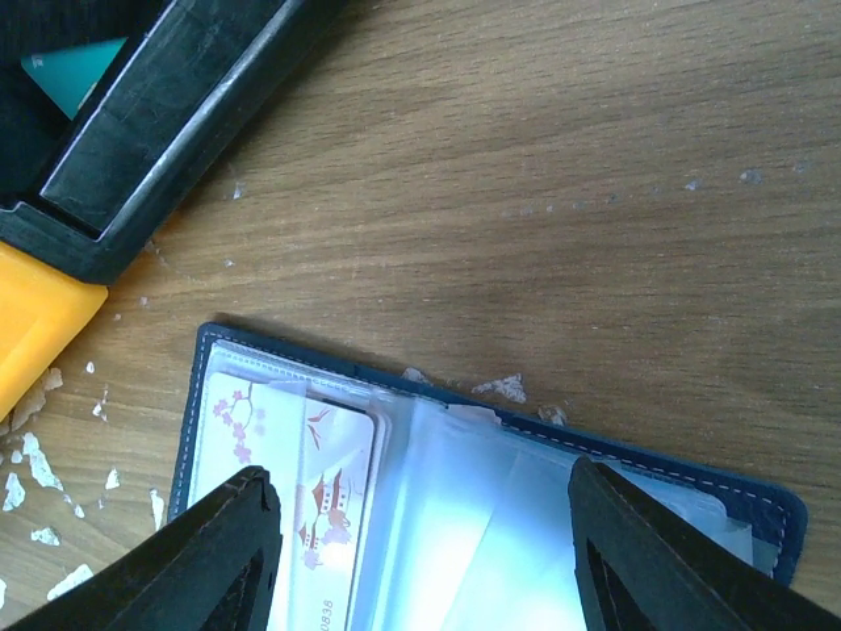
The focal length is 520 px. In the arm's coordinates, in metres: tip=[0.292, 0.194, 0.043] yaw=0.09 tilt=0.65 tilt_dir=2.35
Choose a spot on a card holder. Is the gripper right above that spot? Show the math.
Card holder: at (451, 535)
Where the gripper would land: (464, 468)
Gap right in the image ≈ -0.005 m
Gap up in the image ≈ -0.017 m
Image right, in the arm's axes = (cos(yaw), sin(yaw)) = (cos(0.09), sin(0.09)) = (0.996, 0.090)
Image up, in the arm's axes = (-sin(yaw), cos(yaw)) = (-0.090, 0.996)
Move = gap right × image right + gap up × image up = -0.005 × (0.996, 0.090) + (-0.017) × (-0.090, 0.996) = (-0.003, -0.017) m
Goal = tip + move = (0.292, 0.194) + (-0.003, -0.017) = (0.289, 0.177) m
Length of the move = √((-0.003)² + (-0.017)²) = 0.017 m
Lined up (within 0.02 m)? 0.017 < 0.02, so yes
